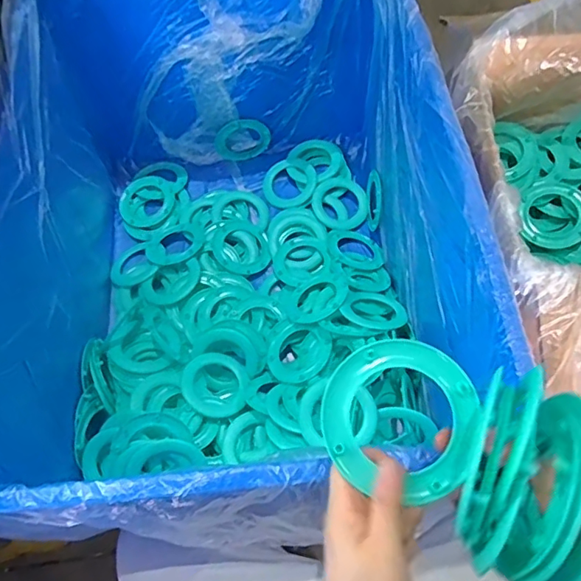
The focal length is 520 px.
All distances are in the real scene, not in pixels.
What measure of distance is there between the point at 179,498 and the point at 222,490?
0.115 ft

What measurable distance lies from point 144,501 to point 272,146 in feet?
2.499

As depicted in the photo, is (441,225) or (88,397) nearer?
(441,225)

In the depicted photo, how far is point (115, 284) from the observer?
0.905 metres

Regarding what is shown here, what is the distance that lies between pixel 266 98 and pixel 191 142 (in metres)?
0.177

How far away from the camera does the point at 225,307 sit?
86.8cm

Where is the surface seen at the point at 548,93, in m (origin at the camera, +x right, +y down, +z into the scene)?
(0.381, -0.291, 0.766)

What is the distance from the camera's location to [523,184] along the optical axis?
0.790 m

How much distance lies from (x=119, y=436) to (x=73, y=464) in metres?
0.074

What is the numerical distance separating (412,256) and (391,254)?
131 mm

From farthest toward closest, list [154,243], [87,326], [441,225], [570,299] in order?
[154,243] > [87,326] > [441,225] > [570,299]

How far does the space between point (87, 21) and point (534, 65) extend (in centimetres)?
66.0

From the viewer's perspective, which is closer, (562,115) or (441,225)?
(441,225)

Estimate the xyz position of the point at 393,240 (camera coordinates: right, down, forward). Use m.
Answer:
(0.171, -0.083, 0.862)

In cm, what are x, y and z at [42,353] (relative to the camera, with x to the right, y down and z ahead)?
(-30.7, 7.8, 64.2)

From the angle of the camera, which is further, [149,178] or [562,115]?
[149,178]

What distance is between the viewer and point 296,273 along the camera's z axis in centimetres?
89.3

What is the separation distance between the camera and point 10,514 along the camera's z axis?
427 millimetres

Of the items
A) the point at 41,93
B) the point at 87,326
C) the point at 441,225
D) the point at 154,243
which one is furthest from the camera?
the point at 154,243

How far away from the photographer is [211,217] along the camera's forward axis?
0.961 metres

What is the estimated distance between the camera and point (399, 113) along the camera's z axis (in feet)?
2.447

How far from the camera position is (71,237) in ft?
2.521

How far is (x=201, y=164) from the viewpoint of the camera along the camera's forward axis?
104.8 cm
